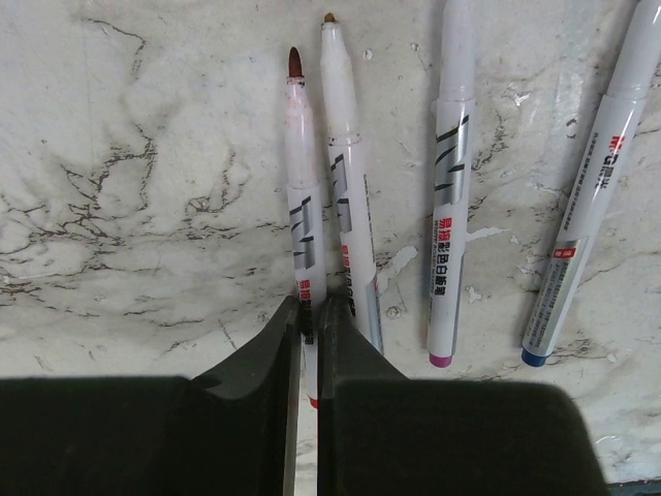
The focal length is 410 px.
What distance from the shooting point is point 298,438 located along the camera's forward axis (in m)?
0.075

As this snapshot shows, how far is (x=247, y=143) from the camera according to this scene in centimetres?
11.7

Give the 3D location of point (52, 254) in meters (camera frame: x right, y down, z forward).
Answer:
(-0.098, 0.000, 0.139)

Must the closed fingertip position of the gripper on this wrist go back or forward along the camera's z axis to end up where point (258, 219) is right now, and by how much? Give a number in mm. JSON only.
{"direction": "back", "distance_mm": 18}

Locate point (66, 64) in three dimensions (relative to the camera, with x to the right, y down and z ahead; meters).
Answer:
(-0.071, -0.050, 0.106)

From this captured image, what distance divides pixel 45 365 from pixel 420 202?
0.167 metres

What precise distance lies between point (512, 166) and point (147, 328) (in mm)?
143

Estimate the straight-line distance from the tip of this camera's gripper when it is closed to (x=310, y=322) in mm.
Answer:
37

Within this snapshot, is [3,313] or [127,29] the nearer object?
[127,29]

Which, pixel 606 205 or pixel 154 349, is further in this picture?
pixel 154 349

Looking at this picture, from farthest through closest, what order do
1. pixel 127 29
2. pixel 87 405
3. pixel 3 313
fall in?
pixel 3 313 → pixel 127 29 → pixel 87 405

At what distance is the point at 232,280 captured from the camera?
0.145m

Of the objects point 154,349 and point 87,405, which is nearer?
point 87,405

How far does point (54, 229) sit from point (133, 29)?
72mm

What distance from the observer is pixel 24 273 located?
0.468ft

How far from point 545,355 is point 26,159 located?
0.187 meters

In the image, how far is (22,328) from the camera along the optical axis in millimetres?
157

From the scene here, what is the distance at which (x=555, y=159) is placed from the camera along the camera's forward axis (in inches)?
4.74

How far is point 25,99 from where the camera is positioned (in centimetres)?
11.0

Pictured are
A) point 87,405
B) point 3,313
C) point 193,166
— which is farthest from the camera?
point 3,313

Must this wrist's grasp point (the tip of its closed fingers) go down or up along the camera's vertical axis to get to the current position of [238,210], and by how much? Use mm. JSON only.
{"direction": "up", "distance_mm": 32}

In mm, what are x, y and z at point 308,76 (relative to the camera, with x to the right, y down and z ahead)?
(-7, -47, 108)

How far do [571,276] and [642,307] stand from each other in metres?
0.046

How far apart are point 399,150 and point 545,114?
0.137 ft

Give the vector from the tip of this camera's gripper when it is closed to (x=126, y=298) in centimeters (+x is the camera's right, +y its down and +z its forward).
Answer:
(-7.0, -0.2, 0.0)

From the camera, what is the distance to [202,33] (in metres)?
0.102

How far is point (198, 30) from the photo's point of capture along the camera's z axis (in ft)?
0.333
